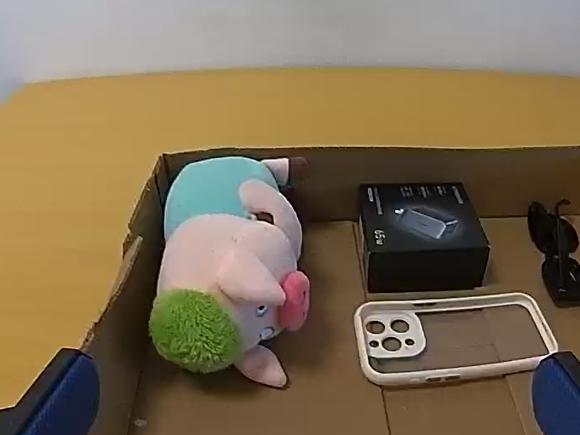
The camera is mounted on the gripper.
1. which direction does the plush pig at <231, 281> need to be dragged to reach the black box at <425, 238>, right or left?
Right
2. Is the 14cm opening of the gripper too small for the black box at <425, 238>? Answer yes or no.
No
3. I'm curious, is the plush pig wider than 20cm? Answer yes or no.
No
